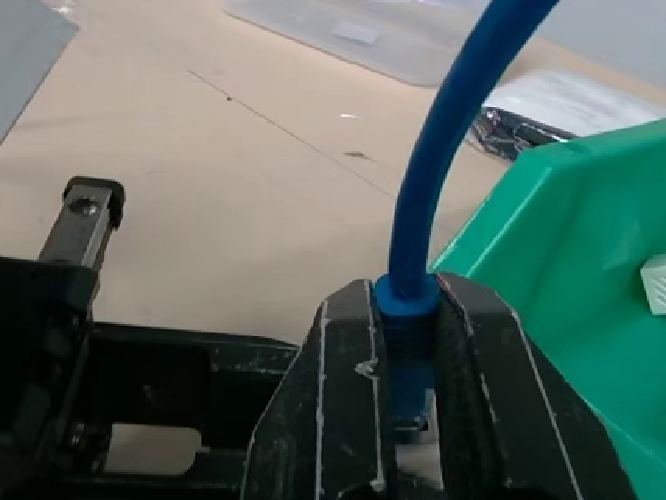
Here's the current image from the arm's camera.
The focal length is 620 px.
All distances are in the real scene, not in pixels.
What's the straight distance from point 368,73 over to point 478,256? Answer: That's roughly 31.2 centimetres.
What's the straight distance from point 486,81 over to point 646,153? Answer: That's roughly 14.2 centimetres.
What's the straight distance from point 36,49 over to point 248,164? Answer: That's roughly 20.8 centimetres.
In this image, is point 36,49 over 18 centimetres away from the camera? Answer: nope
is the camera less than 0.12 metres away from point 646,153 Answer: nope
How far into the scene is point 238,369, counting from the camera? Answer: Close to 11.6 centimetres.
